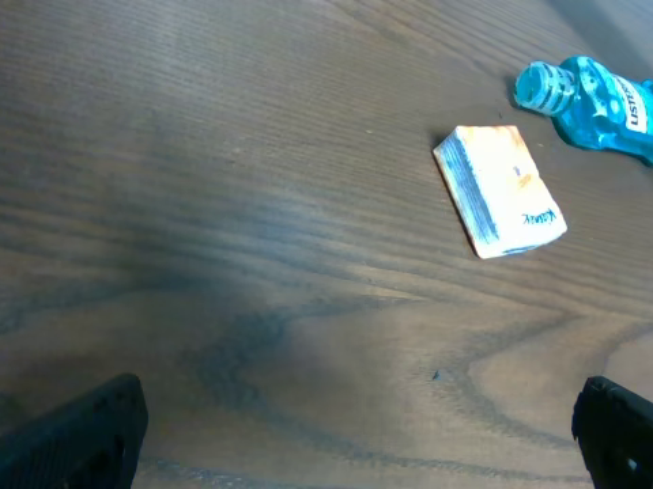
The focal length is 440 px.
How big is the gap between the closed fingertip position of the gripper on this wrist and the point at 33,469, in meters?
0.06

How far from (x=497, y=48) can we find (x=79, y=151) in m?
0.30

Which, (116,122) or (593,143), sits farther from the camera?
(593,143)

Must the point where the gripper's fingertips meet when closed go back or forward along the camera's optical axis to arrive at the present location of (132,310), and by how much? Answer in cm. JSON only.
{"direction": "forward", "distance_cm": 7.0}

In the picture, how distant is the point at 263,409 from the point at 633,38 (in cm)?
53.7

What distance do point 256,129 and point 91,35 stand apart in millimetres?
82

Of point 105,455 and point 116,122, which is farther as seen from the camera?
point 116,122

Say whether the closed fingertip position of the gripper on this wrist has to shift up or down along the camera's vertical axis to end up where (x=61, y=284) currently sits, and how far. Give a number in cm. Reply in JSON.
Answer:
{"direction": "up", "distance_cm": 2.0}

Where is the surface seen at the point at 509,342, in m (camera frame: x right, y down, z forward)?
(0.096, 0.052, 0.226)

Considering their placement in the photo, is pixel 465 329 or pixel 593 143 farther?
pixel 593 143

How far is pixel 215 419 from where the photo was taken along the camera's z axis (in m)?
0.16

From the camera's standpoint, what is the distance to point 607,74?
1.022 ft

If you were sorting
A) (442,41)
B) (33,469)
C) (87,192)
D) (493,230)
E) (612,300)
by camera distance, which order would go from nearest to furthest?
(33,469), (87,192), (493,230), (612,300), (442,41)

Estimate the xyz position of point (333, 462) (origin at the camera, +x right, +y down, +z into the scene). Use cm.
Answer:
(0.3, 8.4, 17.0)

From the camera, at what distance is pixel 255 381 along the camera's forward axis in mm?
171

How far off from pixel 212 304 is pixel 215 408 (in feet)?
0.13

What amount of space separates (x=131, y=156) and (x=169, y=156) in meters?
0.01

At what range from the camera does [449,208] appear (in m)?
0.25

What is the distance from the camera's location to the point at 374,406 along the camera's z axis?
0.18m

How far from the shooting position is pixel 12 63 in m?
0.18

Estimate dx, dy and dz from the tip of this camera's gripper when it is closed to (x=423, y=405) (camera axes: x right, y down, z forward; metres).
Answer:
(0.038, 0.038, 0.099)

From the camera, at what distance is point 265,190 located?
8.11 inches

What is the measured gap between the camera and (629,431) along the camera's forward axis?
2.77 inches

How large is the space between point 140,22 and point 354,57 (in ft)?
0.38

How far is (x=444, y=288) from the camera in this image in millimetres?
223

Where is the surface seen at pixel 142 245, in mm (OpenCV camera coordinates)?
(-71, 0, 176)

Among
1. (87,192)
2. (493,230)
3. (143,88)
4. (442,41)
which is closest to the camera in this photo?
(87,192)
